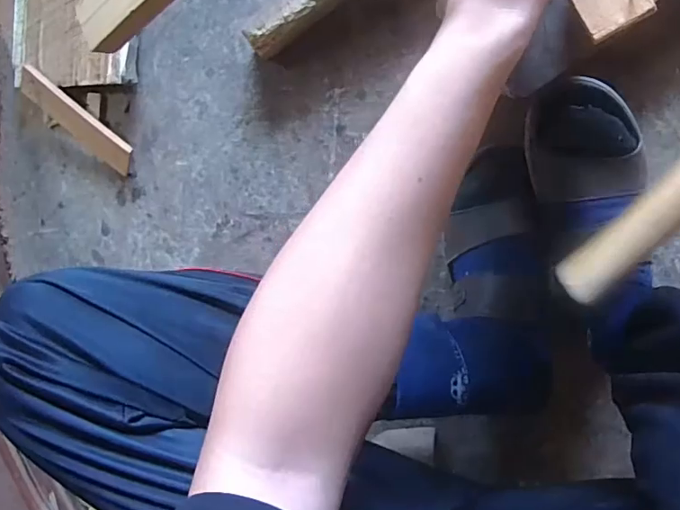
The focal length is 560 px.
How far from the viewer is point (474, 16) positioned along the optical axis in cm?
22.8

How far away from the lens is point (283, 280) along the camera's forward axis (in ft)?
0.795

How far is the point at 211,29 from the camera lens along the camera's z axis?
545mm

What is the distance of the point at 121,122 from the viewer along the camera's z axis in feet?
1.943

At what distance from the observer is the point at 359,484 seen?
42.2 cm

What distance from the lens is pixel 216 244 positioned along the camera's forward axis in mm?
604

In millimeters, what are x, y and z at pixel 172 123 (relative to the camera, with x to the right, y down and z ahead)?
(-191, -134, 580)

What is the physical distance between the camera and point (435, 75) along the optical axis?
0.235m

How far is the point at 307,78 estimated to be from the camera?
21.02 inches

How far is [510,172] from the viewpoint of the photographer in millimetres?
450
